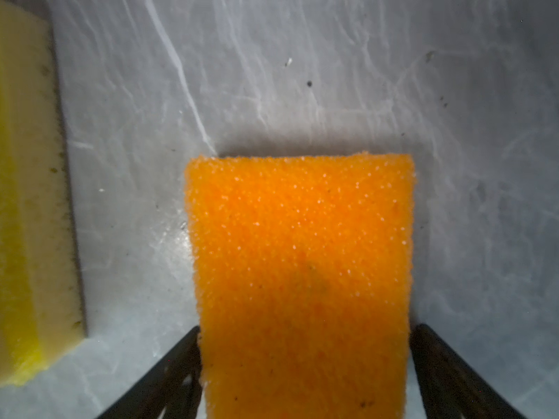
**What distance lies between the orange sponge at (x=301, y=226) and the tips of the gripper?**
Something like 5.1 cm.

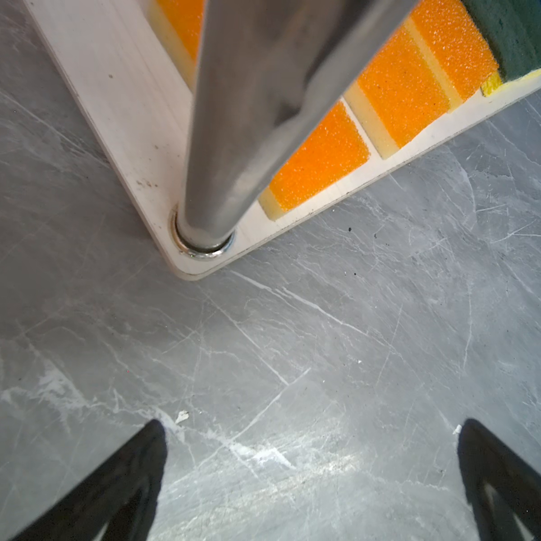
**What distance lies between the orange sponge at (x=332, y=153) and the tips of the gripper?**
Something like 13.4 cm.

